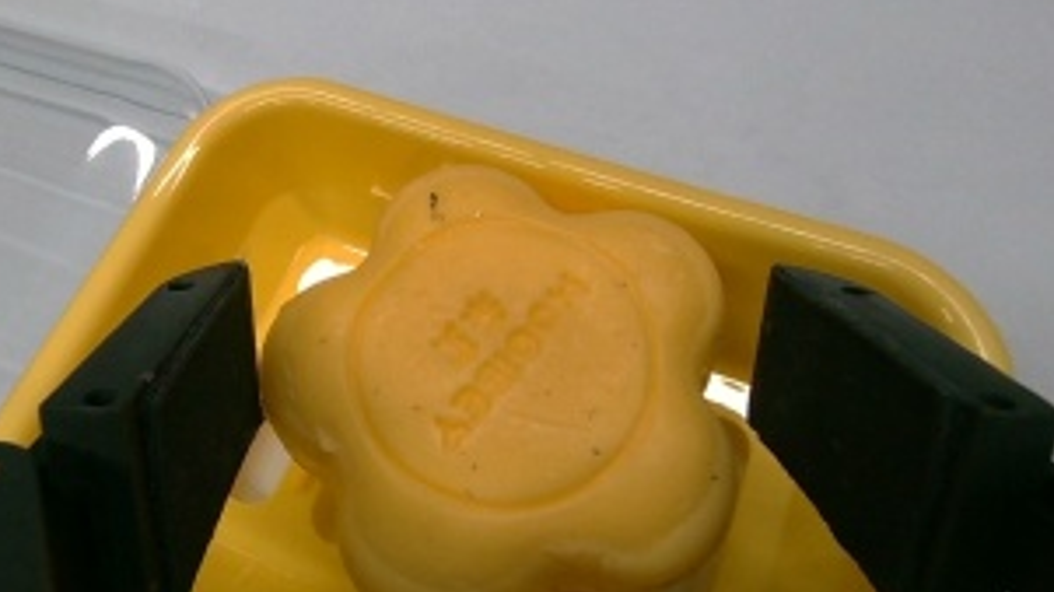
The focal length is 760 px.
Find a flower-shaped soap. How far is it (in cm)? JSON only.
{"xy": [484, 369], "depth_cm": 9.4}
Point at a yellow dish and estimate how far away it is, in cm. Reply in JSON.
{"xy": [285, 173], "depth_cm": 13.8}
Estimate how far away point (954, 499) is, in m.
0.067
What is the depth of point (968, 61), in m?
0.160
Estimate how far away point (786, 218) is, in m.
0.109
